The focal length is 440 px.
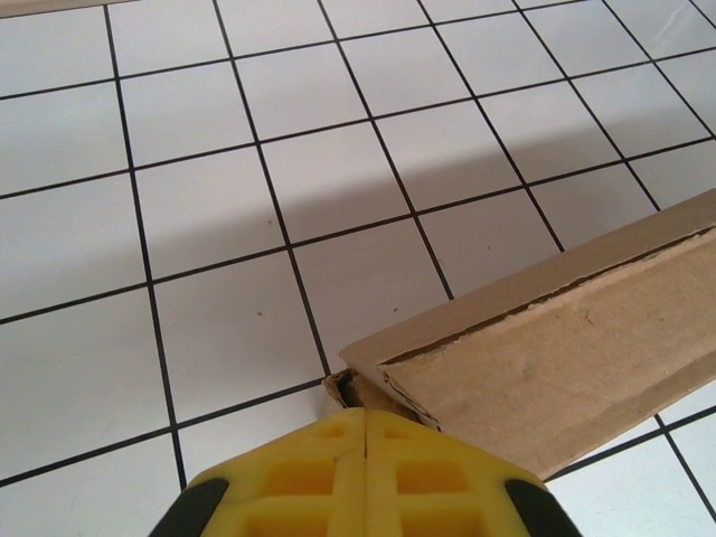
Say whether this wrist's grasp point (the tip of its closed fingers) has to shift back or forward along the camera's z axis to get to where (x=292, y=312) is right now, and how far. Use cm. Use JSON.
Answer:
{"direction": "forward", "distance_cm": 21.1}

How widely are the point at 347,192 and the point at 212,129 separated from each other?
12.6 centimetres

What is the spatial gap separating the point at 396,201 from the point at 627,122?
0.24 metres

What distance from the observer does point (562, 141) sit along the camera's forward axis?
1.266 ft

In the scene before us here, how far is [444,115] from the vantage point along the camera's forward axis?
1.273ft

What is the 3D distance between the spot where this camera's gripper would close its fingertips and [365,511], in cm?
3.6

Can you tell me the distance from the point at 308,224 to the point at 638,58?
37.9 cm

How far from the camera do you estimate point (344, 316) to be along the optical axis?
30.6 centimetres

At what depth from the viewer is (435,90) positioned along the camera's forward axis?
1.312 feet

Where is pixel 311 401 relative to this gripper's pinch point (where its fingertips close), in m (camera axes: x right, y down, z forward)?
(-0.030, 0.048, 0.188)

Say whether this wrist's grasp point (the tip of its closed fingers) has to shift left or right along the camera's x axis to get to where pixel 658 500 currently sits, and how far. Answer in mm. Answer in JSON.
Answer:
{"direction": "right", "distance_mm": 185}

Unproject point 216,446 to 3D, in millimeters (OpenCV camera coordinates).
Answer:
(-84, 106, 266)

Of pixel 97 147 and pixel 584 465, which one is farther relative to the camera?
pixel 97 147

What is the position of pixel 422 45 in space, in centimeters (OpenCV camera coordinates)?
(6.4, -21.7, 42.3)

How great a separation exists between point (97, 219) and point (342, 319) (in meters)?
0.20

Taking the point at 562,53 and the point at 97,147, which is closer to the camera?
the point at 97,147

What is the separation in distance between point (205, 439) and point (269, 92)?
0.28 metres

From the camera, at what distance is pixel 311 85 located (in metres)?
0.39

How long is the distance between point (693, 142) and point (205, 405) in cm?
46.3

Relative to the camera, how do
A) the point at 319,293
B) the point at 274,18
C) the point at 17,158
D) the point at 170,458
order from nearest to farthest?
the point at 170,458 < the point at 319,293 < the point at 17,158 < the point at 274,18

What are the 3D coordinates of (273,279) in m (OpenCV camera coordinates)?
(-0.058, 0.006, 0.314)

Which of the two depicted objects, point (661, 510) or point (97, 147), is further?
point (97, 147)

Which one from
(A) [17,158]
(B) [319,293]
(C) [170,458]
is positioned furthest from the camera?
(A) [17,158]

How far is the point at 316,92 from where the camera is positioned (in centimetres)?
38.9

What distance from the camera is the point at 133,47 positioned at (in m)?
0.40

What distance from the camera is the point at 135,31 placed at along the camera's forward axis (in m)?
0.41

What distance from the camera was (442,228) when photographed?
34.1 cm
